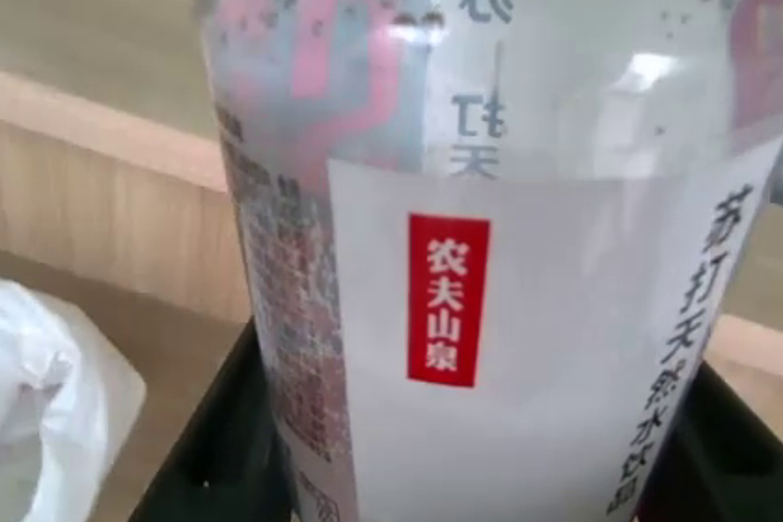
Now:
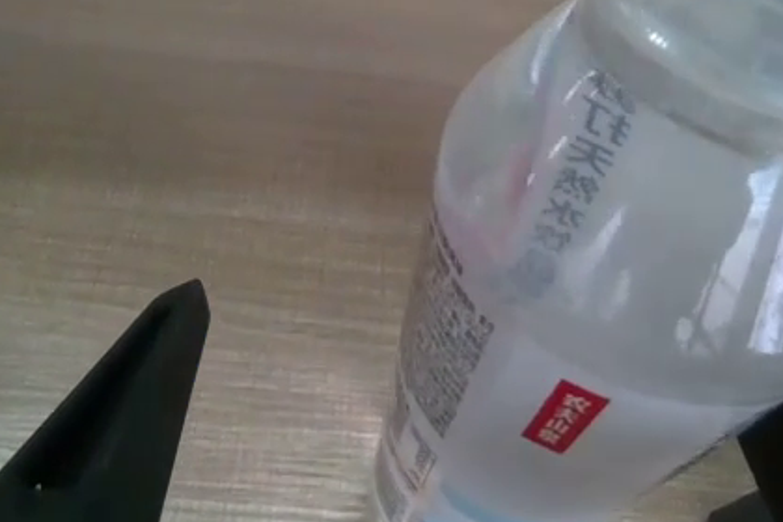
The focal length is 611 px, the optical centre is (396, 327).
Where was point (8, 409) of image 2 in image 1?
out of view
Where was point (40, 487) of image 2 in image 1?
on the gripper
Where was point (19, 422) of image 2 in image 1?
out of view
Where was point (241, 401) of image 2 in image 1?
out of view
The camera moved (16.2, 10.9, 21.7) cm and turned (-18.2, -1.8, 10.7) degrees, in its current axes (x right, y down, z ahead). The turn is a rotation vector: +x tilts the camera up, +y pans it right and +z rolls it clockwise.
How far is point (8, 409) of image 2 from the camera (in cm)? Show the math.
In image 1: out of view, so can't triangulate
Estimated depth ≈ 21.2 cm
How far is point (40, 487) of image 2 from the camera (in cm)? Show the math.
In image 1: it moves with the camera, so can't triangulate
Estimated depth ≈ 7.6 cm
